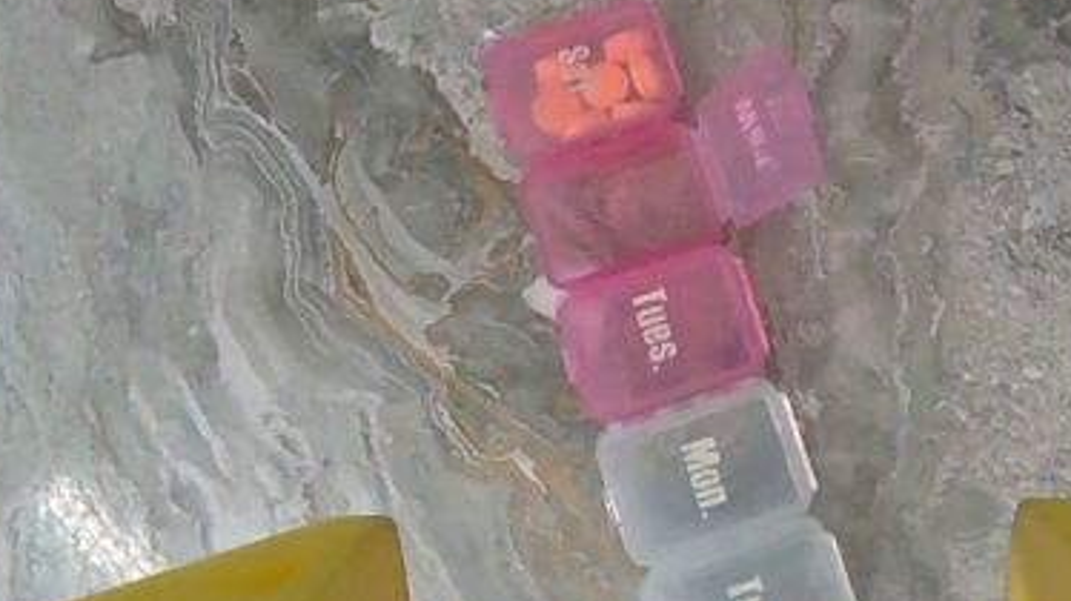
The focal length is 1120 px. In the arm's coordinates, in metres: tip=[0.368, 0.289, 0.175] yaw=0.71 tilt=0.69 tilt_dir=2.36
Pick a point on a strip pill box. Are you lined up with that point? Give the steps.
Strip pill box: pixel (665, 353)
Where the gripper would land, going straight down: (746, 476)
Error right in the picture: about -0.016 m
Error up in the picture: about 0.024 m
Picture right, in the arm's axes = (cos(yaw), sin(yaw)) = (cos(0.71), sin(0.71)) = (0.758, 0.652)
Picture up, in the arm's axes = (-sin(yaw), cos(yaw)) = (-0.652, 0.758)
Move = error right * picture right + error up * picture up = -0.016 * (0.758, 0.652) + 0.024 * (-0.652, 0.758) = (-0.028, 0.008) m
Goal = tip + move = (0.368, 0.289) + (-0.028, 0.008) = (0.340, 0.297) m
Length of the move = sqrt((-0.028)^2 + 0.008^2) = 0.029 m
Lined up (within 0.02 m)? 0.029 >= 0.02, so no
